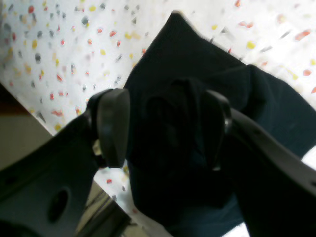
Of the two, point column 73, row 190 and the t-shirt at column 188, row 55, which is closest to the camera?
Looks like point column 73, row 190.
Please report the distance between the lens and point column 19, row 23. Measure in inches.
13.5 inches from the camera.
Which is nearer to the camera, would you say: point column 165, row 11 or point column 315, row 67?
Point column 315, row 67 sits closer.
